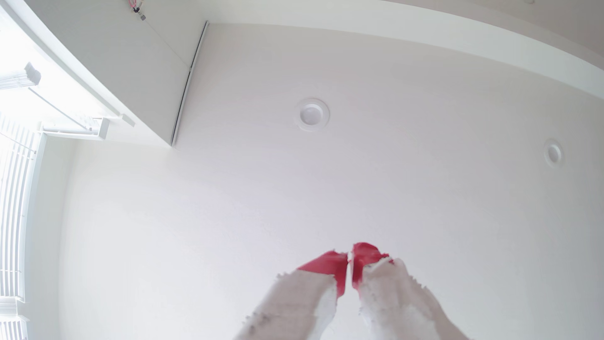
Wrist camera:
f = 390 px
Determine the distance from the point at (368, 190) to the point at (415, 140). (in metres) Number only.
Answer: 0.3
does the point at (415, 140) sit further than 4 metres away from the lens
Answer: no
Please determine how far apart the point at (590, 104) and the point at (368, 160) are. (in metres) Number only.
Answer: 1.4
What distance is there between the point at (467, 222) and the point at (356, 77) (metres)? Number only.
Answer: 0.8
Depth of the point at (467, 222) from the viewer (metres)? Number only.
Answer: 1.5
